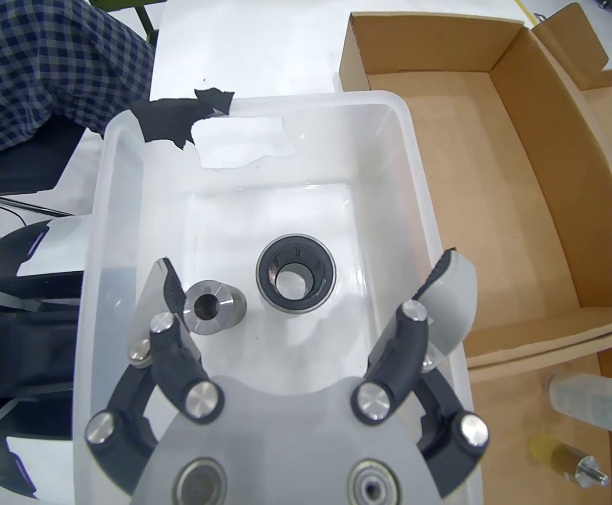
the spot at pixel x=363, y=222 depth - 223 millimeters
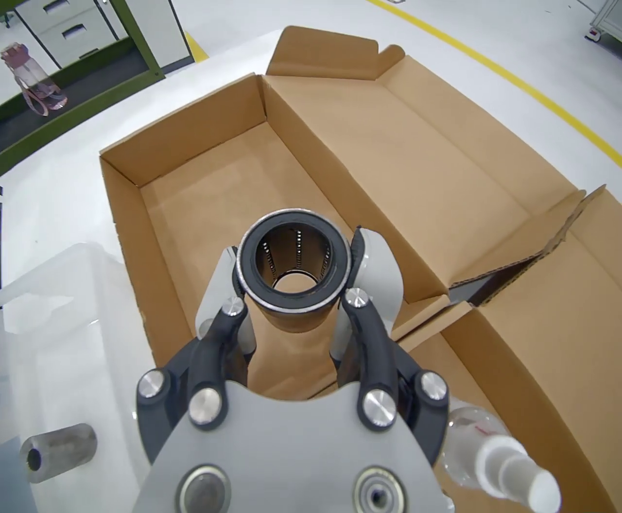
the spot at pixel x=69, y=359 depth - 245 millimeters
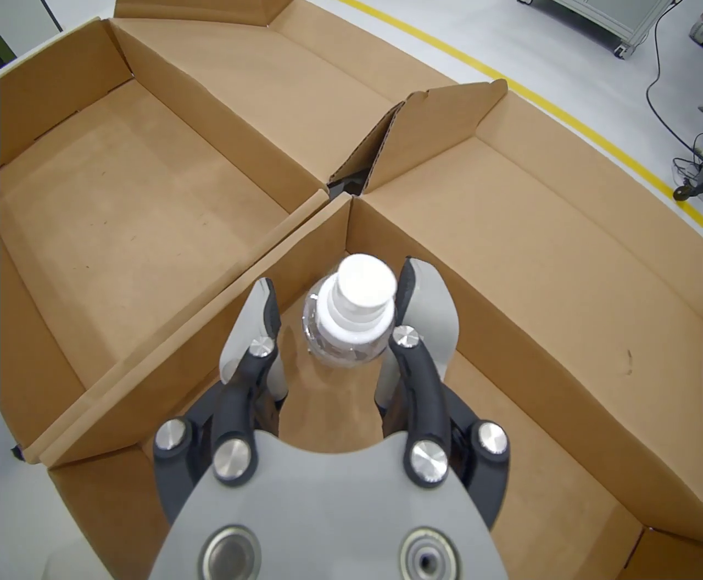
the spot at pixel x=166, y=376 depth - 146 millimeters
